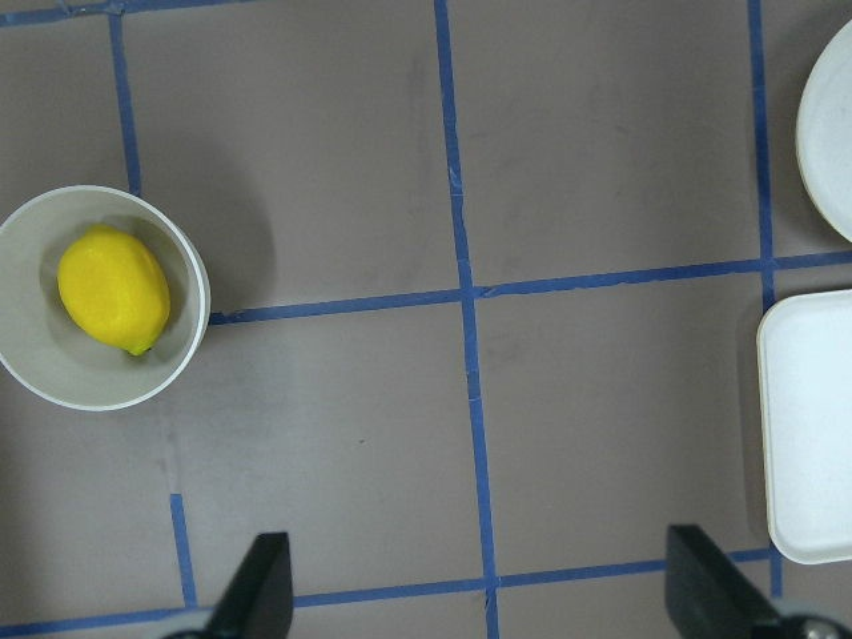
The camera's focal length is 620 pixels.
Point to a bowl. x=40, y=377
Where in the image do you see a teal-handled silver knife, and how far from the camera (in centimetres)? I can't see the teal-handled silver knife here.
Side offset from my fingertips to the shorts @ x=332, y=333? I can't see the shorts here.
